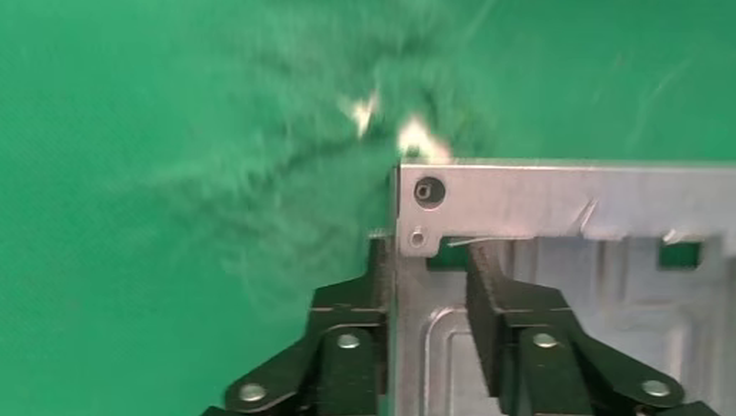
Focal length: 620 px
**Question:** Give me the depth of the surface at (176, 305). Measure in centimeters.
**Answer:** 17.9

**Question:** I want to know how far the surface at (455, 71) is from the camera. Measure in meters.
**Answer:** 0.179

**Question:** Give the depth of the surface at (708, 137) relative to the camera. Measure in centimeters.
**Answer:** 18.4

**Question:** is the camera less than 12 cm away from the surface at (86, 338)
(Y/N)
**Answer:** N.

